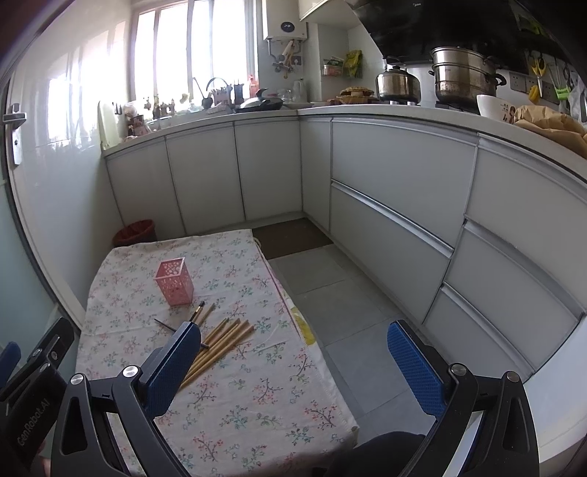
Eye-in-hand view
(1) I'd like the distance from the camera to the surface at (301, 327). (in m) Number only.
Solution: 0.466
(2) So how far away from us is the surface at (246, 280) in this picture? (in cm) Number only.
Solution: 60.5
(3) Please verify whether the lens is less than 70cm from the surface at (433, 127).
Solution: yes
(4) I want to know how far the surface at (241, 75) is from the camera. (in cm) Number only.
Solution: 133.6
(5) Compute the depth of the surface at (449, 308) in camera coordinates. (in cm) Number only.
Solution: 56.2
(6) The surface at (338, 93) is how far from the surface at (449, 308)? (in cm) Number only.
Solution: 159.1
